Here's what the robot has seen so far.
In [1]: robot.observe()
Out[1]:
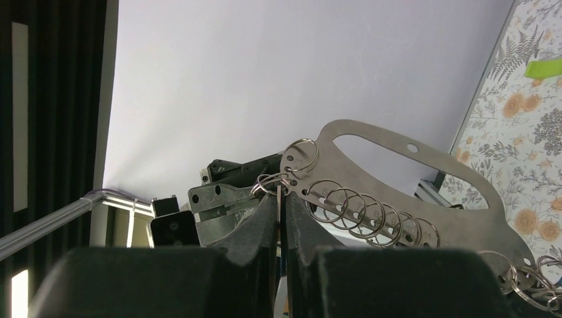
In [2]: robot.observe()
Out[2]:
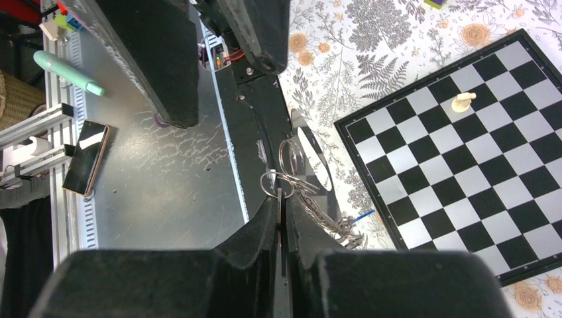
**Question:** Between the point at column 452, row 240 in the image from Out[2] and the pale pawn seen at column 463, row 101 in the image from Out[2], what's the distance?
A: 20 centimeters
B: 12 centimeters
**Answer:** A

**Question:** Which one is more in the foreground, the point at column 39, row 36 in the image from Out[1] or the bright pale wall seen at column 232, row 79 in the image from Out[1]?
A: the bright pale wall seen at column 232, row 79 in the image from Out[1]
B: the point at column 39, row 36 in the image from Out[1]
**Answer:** A

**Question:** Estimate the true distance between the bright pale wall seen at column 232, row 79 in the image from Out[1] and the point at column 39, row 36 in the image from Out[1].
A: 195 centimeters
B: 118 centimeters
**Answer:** A

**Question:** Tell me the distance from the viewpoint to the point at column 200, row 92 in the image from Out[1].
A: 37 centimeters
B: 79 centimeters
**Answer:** B

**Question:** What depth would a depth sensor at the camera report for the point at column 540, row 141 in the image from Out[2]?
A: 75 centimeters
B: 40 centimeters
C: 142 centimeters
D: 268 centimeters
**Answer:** B

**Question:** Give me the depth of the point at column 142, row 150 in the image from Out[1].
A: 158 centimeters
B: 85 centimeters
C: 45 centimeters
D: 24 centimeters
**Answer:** B

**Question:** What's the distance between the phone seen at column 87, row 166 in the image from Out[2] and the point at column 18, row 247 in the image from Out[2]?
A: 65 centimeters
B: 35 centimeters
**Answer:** B

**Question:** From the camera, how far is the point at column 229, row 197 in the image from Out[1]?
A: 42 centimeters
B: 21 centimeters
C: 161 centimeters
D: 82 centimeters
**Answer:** B

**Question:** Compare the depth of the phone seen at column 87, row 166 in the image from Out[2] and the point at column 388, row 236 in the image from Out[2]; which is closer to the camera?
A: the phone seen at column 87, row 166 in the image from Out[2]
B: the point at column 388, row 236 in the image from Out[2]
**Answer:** B

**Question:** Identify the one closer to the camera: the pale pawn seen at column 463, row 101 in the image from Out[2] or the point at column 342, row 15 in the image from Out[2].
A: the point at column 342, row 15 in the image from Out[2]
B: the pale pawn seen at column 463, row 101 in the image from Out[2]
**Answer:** B

